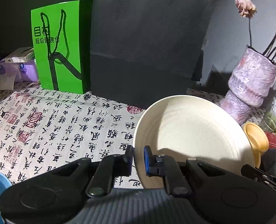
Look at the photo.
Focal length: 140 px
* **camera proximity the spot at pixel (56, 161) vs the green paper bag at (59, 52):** The spot at pixel (56, 161).
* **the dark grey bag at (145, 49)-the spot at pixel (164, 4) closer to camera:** The spot at pixel (164, 4).
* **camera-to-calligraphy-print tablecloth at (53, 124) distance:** 12.7 inches.
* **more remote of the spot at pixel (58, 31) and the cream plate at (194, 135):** The spot at pixel (58, 31).
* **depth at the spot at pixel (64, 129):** 12.5 inches.
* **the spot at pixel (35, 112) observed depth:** 13.4 inches.
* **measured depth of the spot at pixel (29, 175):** 8.5 inches.
